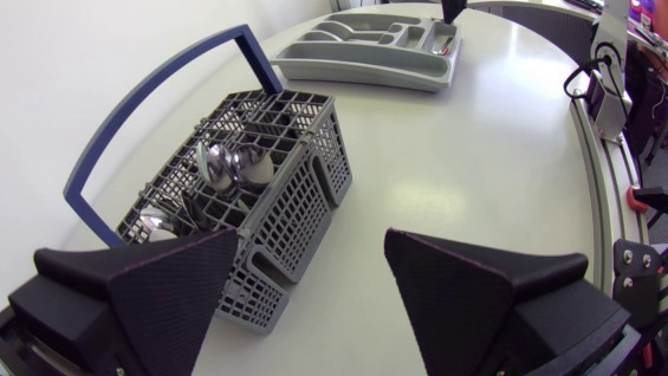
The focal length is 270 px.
Along the viewing direction, how far away is the point at x=299, y=168? (Unit: meters)
Answer:
0.21 m
Which object has the greater depth, the point at x=399, y=155 or the point at x=283, y=52?
Answer:
The point at x=283, y=52
Which is further into the scene, the point at x=219, y=25 or the point at x=316, y=84?
Answer:
The point at x=219, y=25
What depth does the camera see the point at x=98, y=143 at? (Unit: meters)
Answer:
0.12 m
What's the distance between the point at x=299, y=168 and the point at x=219, y=25? (Unit: meters)
Answer:
0.74 m
Length of the straight line joining the point at x=283, y=52 and the point at x=239, y=199? (Unit: meters)
Answer:
0.45 m
Looking at this photo, what's the depth of the point at x=239, y=199? (Unit: meters)
Answer:
0.18 m
